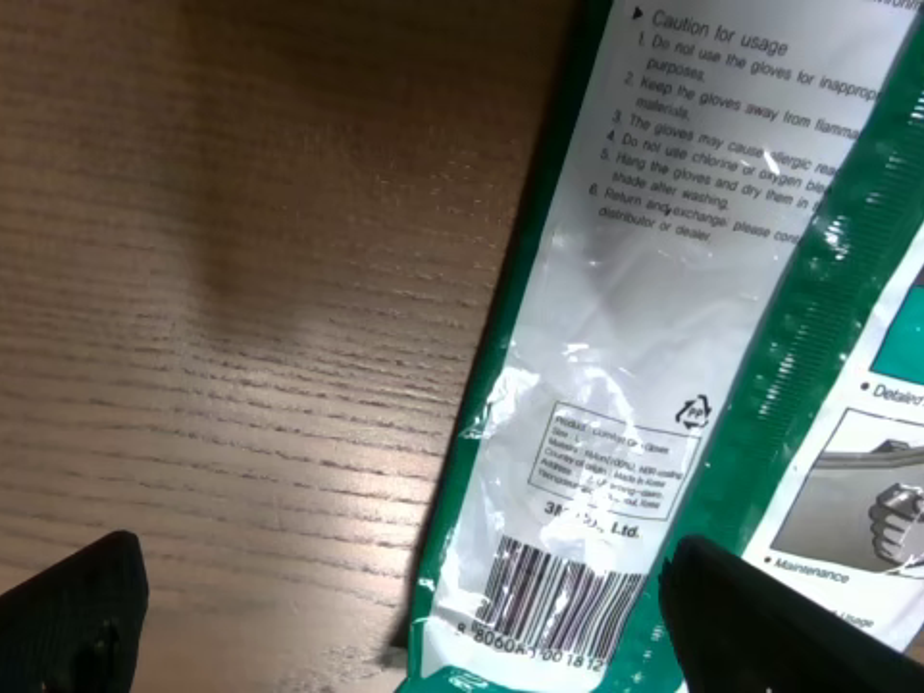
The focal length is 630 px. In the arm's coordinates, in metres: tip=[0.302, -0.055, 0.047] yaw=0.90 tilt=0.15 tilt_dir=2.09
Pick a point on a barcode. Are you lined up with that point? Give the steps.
Barcode: at (557, 607)
Where the gripper would land: (384, 420)
Offset right in the picture ~ 0.042 m
Offset up in the picture ~ -0.045 m
Picture right, in the arm's axes = (cos(yaw), sin(yaw)) = (cos(0.90), sin(0.90)) = (0.622, 0.783)
Picture up, in the arm's axes = (-sin(yaw), cos(yaw)) = (-0.783, 0.622)
Move = offset right * picture right + offset up * picture up = 0.042 * (0.622, 0.783) + (-0.045) * (-0.783, 0.622) = (0.061, 0.005) m
Target = tip + move = (0.302, -0.055) + (0.061, 0.005) = (0.363, -0.050) m
Distance to move = sqrt(0.061**2 + 0.005**2) = 0.061 m
Lined up (within 0.02 m)? 0.061 >= 0.02, so no
